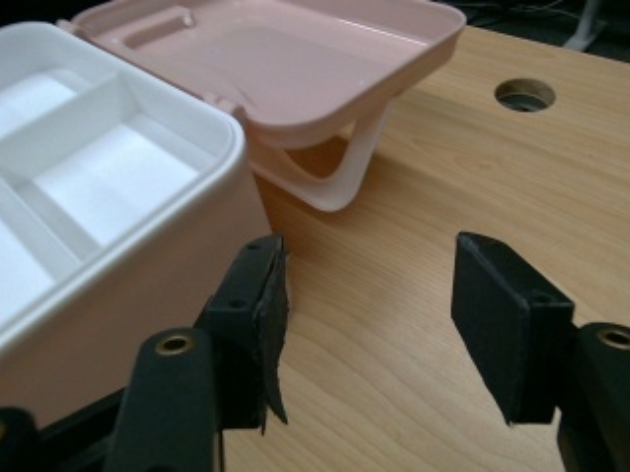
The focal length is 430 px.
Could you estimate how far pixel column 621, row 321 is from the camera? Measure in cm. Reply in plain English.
In this image, the depth of pixel column 621, row 321 is roughly 23.1 cm.
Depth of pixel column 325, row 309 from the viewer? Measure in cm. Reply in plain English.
From the viewpoint of this photo, pixel column 325, row 309 is 26.6 cm away.
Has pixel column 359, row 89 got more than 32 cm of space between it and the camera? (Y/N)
N
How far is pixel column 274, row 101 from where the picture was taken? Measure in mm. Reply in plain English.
In camera coordinates, pixel column 274, row 101 has a depth of 249 mm.
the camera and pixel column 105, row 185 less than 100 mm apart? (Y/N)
N
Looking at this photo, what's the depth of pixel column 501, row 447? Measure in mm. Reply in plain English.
The depth of pixel column 501, row 447 is 204 mm.
